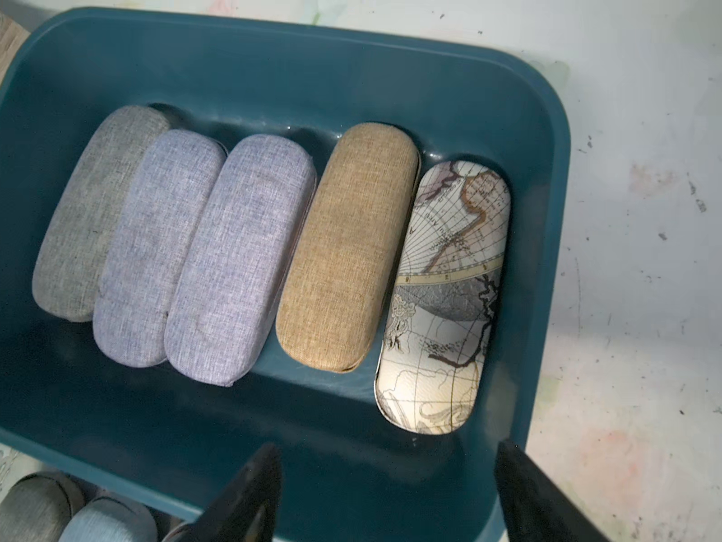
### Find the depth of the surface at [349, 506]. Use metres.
That's 0.163 m.

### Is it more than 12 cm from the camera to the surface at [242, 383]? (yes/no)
Yes.

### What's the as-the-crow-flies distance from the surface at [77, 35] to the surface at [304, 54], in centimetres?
They're about 16.0 cm apart.

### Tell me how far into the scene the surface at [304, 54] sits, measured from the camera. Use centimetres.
Its depth is about 19.1 cm.

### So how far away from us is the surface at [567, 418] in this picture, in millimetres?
About 186 mm.

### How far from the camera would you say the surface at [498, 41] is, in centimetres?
Close to 24.1 cm.

